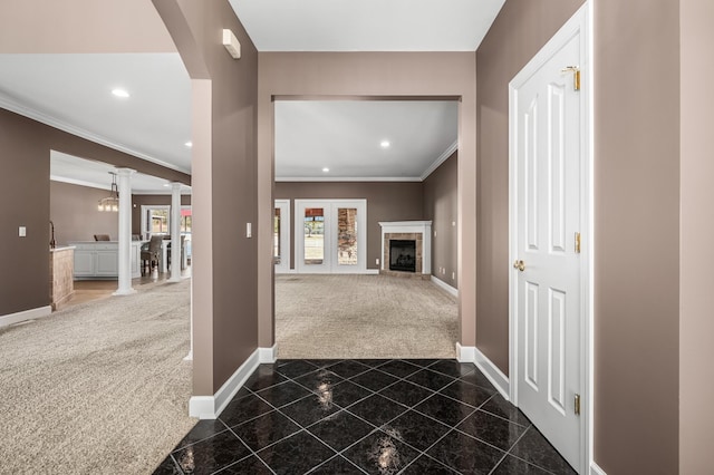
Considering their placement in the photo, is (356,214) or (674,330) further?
(356,214)

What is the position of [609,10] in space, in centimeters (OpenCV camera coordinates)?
(98, -88, 127)

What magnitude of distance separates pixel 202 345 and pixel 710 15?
2.54 meters

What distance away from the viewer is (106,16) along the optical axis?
272cm

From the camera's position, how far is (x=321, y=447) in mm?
1684

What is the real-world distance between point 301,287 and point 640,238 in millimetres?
6194

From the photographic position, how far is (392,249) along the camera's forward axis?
884 centimetres

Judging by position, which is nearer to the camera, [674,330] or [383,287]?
[674,330]

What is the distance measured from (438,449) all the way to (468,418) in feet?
1.24

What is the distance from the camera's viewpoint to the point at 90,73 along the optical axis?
3.33 meters

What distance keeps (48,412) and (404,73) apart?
3.47 m

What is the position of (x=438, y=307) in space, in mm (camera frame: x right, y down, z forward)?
(1229, 1045, 4934)

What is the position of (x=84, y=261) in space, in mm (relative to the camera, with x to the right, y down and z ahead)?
(-6415, 564, 7742)

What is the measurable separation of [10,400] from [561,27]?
391cm

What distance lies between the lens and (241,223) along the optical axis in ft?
8.01

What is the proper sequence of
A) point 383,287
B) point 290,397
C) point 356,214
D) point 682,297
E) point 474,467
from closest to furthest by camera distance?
point 682,297 → point 474,467 → point 290,397 → point 383,287 → point 356,214

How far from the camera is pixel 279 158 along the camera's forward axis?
683 cm

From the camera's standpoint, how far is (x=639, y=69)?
1.13 metres

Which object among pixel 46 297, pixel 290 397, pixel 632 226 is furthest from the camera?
pixel 46 297

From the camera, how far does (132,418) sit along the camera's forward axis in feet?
6.38

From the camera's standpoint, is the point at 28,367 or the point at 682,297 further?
the point at 28,367

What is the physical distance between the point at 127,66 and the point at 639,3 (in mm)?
3896

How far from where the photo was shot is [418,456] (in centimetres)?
161
